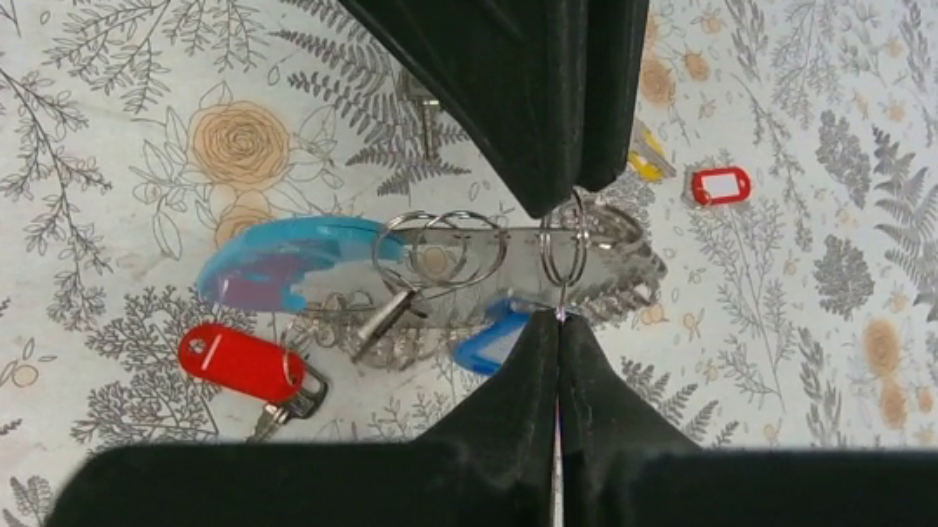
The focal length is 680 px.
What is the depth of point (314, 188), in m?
0.304
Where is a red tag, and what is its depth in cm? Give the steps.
Pixel: (221, 355)
Edges: (182, 341), (302, 383)
Size in pixels = √((302 - 182)² + (383 - 341)²) = 127 px
True size ≈ 4.9 cm
Distance from the camera = focal length · true size / size in pixels = 680 · 4.9 / 127 = 26.2 cm
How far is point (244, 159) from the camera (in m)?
0.291
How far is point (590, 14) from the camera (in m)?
0.141
